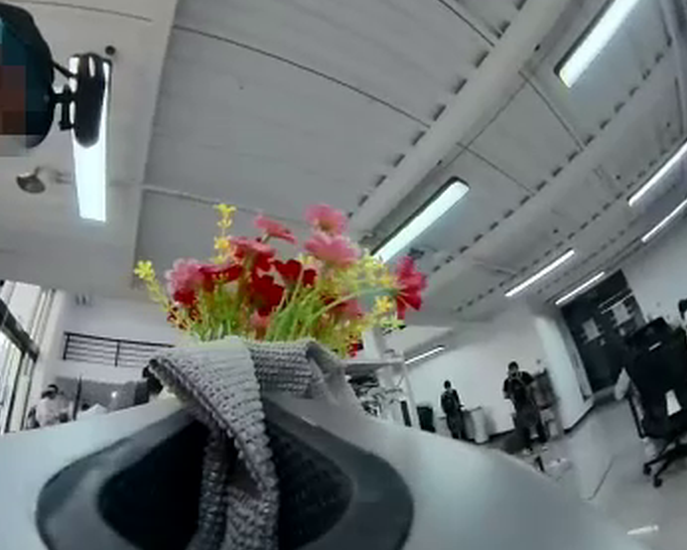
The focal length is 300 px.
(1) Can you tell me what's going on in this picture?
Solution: A tilted, wide-angle view of a bright indoor workspace shows flowers and a draped grey cloth up close, with people and an office chair in the background.
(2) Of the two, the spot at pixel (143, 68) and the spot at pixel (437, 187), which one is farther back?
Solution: spot at pixel (437, 187)
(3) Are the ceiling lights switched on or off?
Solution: The ceiling lights are switched on.
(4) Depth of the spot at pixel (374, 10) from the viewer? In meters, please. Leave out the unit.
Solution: 1.43
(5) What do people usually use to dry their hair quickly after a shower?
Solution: a hair dryer
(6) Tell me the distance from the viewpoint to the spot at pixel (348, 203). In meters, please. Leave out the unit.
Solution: 2.87
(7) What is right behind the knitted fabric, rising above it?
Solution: a bunch of colourful flowers
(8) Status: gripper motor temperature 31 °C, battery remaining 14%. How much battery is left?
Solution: There is 14% of the battery left.
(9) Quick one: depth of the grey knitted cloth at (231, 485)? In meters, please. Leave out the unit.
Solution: 0.08
